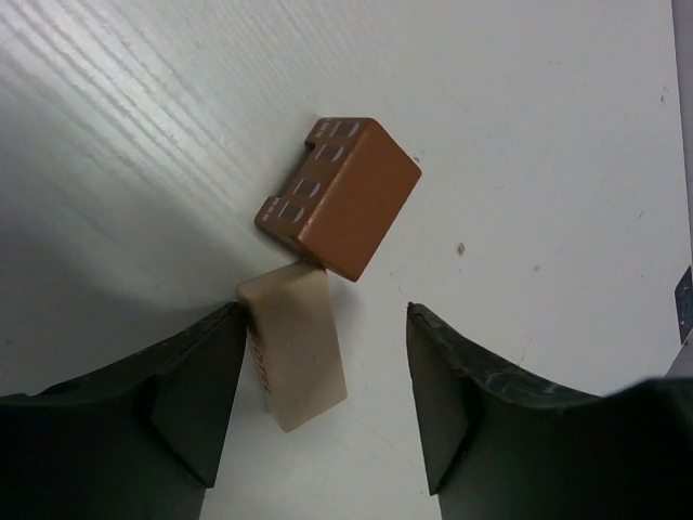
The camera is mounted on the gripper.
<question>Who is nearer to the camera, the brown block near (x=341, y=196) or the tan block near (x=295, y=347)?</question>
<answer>Going with the brown block.</answer>
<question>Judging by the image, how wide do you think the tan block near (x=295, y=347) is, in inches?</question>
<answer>1.2in, roughly.</answer>
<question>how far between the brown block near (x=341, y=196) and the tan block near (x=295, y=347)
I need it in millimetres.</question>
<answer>57mm</answer>
